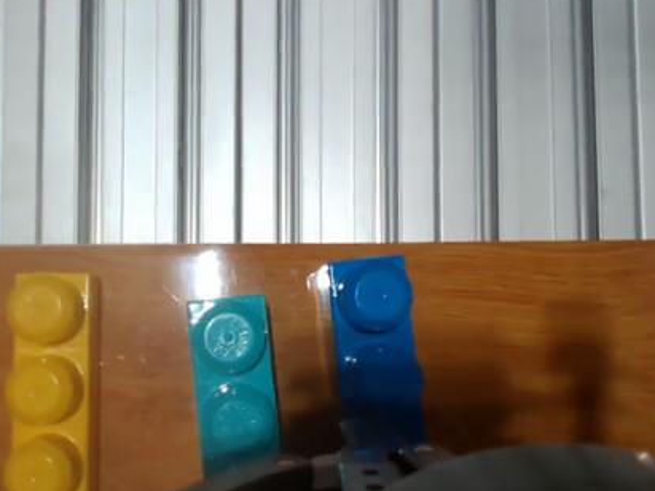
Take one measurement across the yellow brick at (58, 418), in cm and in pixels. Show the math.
Actual size ≈ 3.5 cm
Edges: (12, 417), (97, 419)
Apparent size = sqrt((97 - 12)^2 + (419 - 417)^2) = 85 px
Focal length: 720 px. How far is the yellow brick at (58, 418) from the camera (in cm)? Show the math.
Distance = focal length * actual size / apparent size = 720 * 3.5 / 85 = 29.6 cm
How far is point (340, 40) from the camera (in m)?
0.328
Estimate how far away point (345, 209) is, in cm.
32.4
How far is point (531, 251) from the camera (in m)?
0.322
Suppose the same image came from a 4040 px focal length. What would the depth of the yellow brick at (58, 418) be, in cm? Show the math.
Distance = focal length * actual size / apparent size = 4040 * 3.5 / 85 = 166.4 cm
